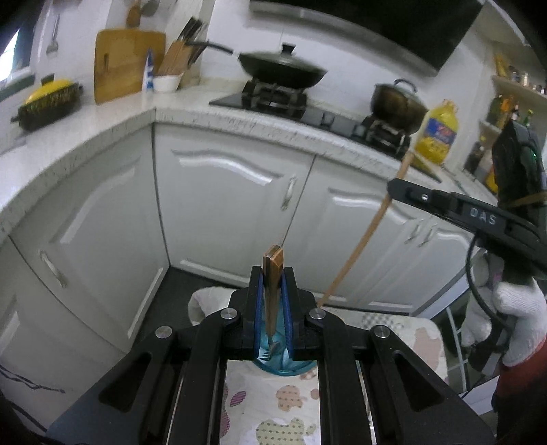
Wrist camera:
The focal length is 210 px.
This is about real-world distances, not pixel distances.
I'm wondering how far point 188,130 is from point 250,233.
374 mm.
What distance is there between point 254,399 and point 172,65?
1050 mm.
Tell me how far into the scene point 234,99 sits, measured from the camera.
568 mm.
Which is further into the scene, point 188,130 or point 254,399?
Point 188,130.
